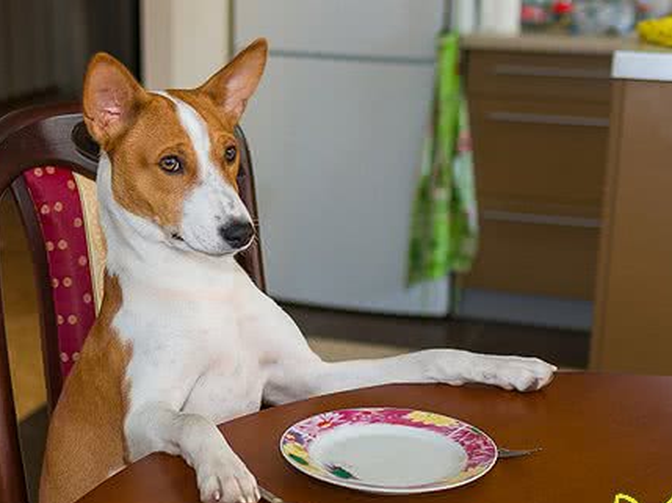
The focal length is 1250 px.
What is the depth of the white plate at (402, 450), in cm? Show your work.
Edges: (279, 450), (499, 450)
Actual size ≈ 21.9 cm
Size in pixels = 499 − 279 = 220 px
Depth = focal length × actual size ÷ size in pixels = 1250 × 21.9 ÷ 220 = 124.4 cm
